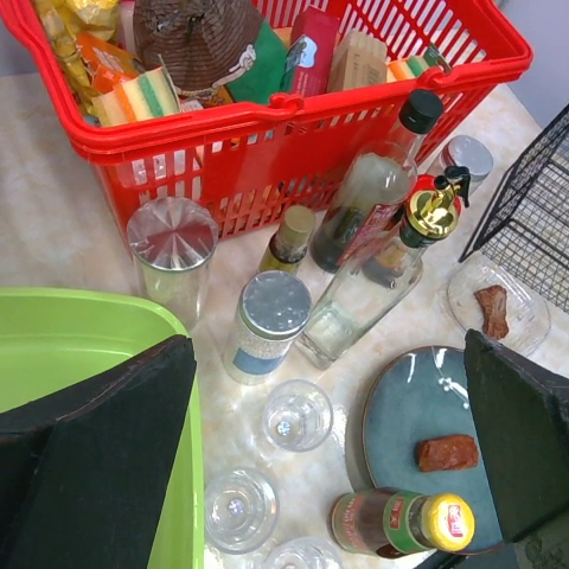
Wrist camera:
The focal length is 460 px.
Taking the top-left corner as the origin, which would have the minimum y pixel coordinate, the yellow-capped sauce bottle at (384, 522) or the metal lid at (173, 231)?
the metal lid

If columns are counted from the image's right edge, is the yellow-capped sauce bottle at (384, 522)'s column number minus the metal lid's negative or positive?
negative

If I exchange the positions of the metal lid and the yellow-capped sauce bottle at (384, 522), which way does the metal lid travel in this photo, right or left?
right

